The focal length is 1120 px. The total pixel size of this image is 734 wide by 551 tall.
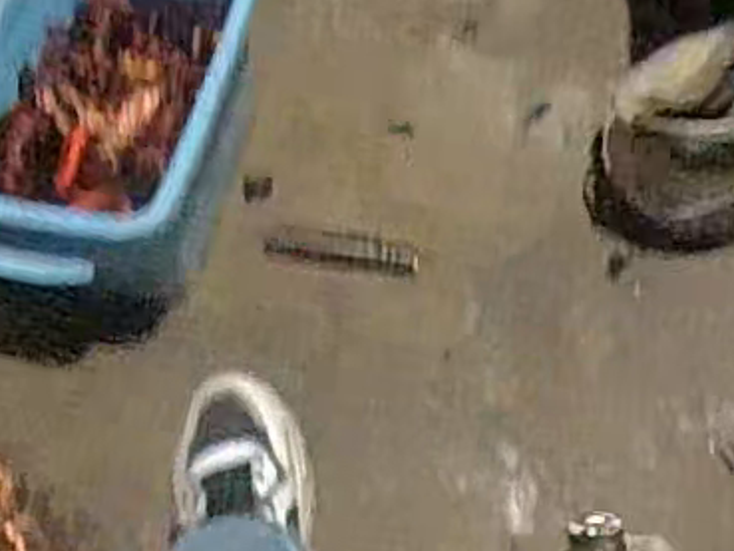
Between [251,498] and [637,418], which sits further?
[637,418]

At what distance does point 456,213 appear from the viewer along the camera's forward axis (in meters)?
0.93

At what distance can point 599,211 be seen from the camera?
91.3 centimetres

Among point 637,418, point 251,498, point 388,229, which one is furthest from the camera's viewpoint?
point 388,229

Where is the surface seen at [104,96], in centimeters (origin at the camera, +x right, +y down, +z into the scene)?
(-20.3, -13.9, 88.0)

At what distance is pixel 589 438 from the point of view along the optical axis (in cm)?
83.4

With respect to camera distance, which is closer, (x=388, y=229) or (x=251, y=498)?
(x=251, y=498)

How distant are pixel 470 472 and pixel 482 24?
1.381 feet

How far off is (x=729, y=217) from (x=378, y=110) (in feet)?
1.05

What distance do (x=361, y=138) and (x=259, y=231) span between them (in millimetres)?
125

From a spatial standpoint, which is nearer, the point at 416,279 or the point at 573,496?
the point at 573,496

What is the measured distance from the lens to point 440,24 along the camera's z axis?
102.4 cm

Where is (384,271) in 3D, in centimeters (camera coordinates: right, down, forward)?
(1.5, -0.3, 91.8)

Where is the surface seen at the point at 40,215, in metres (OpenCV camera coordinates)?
(-0.231, -0.043, 0.811)

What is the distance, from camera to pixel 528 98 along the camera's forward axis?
975mm

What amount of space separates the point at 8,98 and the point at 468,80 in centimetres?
38.5

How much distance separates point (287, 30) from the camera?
102.6 cm

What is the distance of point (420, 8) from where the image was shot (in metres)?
1.03

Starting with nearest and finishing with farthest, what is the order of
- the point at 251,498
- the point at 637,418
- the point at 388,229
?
the point at 251,498 < the point at 637,418 < the point at 388,229

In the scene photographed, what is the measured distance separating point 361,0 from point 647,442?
0.48 m

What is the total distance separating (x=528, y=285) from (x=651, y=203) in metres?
0.12

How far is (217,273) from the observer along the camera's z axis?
0.92 m

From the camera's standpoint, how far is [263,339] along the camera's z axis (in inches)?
35.52
